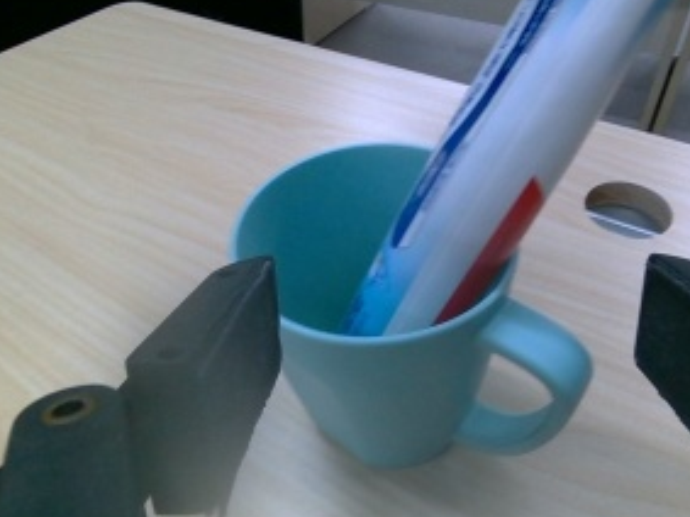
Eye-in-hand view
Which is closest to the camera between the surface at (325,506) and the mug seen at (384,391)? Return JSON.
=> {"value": "mug seen at (384,391)"}
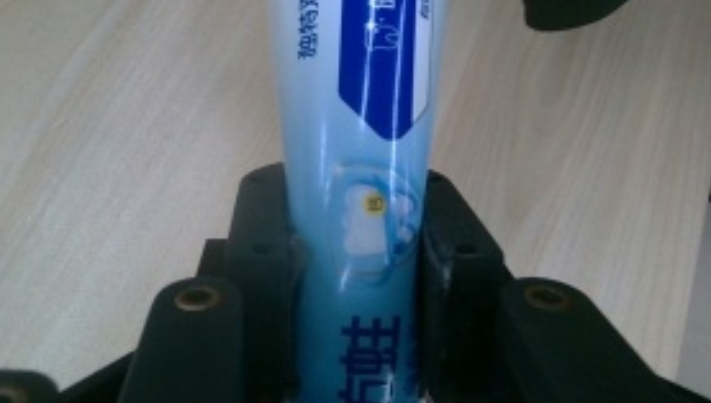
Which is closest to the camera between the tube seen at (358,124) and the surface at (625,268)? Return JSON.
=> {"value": "tube seen at (358,124)"}
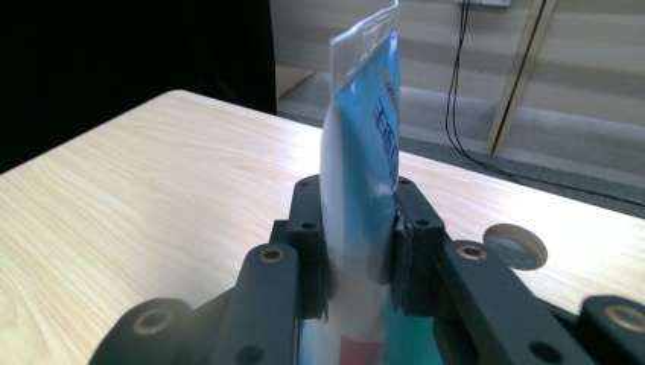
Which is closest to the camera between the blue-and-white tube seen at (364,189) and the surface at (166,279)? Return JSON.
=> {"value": "blue-and-white tube seen at (364,189)"}
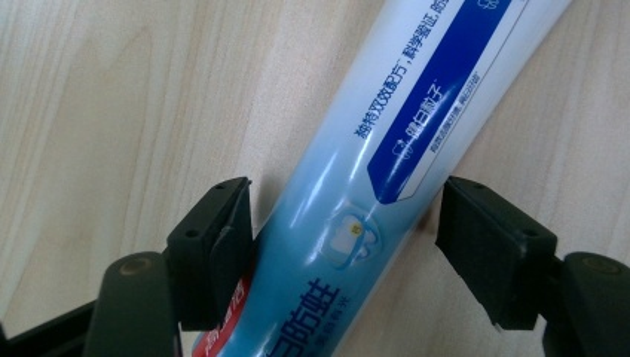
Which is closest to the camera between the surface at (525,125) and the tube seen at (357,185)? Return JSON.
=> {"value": "tube seen at (357,185)"}
